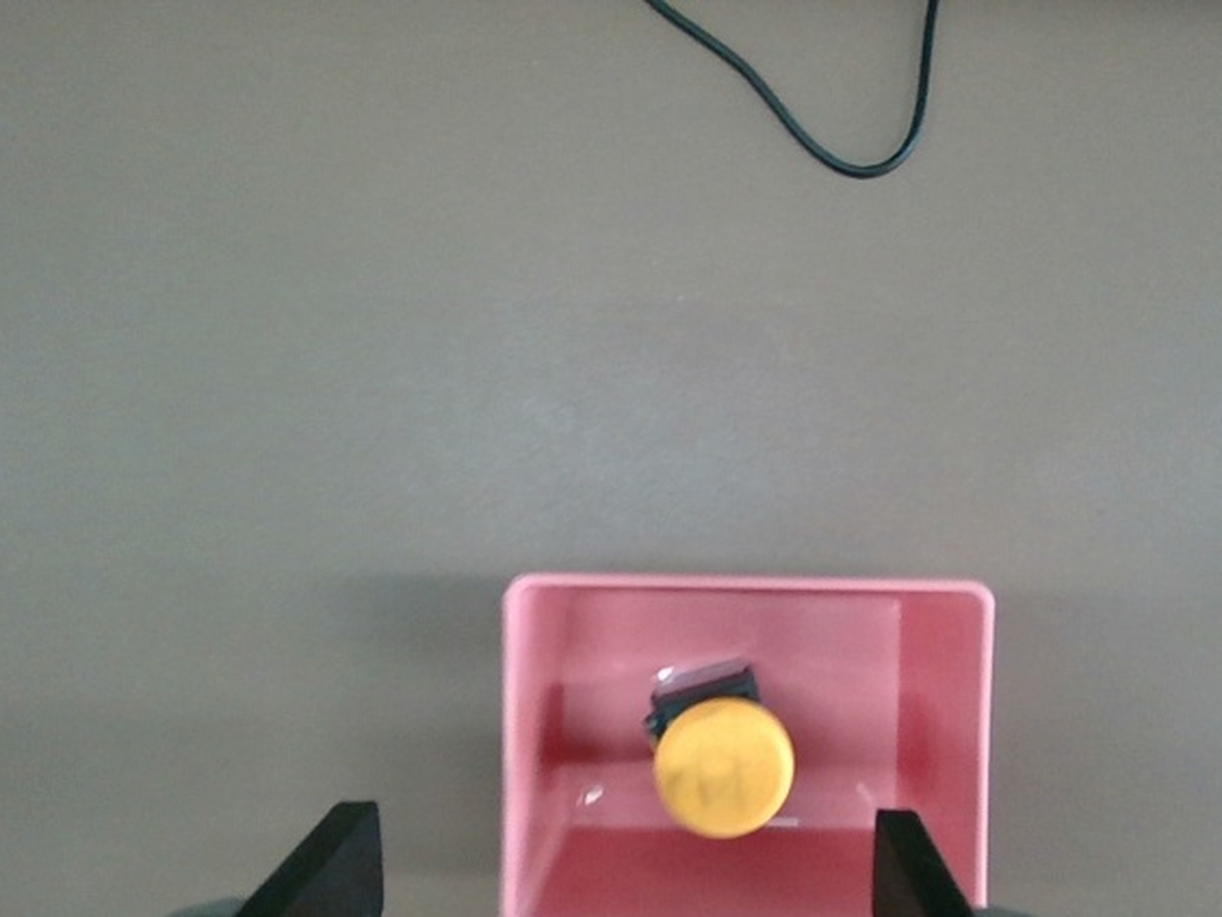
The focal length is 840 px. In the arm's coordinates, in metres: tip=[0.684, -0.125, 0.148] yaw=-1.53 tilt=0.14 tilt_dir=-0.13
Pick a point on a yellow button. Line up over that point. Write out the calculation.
Yellow button: pixel (724, 757)
Spot straight below the gripper: (646, 716)
Error right in the picture ≈ 0.023 m
Error up in the picture ≈ -0.004 m
Picture right, in the arm's axes = (cos(yaw), sin(yaw)) = (cos(-1.53), sin(-1.53)) = (0.041, -0.999)
Picture up, in the arm's axes = (-sin(yaw), cos(yaw)) = (0.999, 0.041)
Move = error right × picture right + error up × picture up = 0.023 × (0.041, -0.999) + (-0.004) × (0.999, 0.041) = (-0.003, -0.023) m
Goal = tip + move = (0.684, -0.125) + (-0.003, -0.023) = (0.681, -0.148) m
Length of the move = √((-0.003)² + (-0.023)²) = 0.023 m
Lined up before moving (within 0.02 m)? 0.023 ≥ 0.02, so no
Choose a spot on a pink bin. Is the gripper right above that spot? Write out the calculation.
Pink bin: pixel (874, 670)
Spot straight below the gripper: (646, 716)
Error right in the picture ≈ 0.085 m
Error up in the picture ≈ 0.007 m
Picture right, in the arm's axes = (cos(yaw), sin(yaw)) = (cos(-1.53), sin(-1.53)) = (0.041, -0.999)
Picture up, in the arm's axes = (-sin(yaw), cos(yaw)) = (0.999, 0.041)
Move = error right × picture right + error up × picture up = 0.085 × (0.041, -0.999) + 0.007 × (0.999, 0.041) = (0.010, -0.085) m
Goal = tip + move = (0.684, -0.125) + (0.010, -0.085) = (0.694, -0.210) m
Length of the move = √(0.010² + (-0.085)²) = 0.086 m
Lined up (within 0.02 m)? 0.086 ≥ 0.02, so no
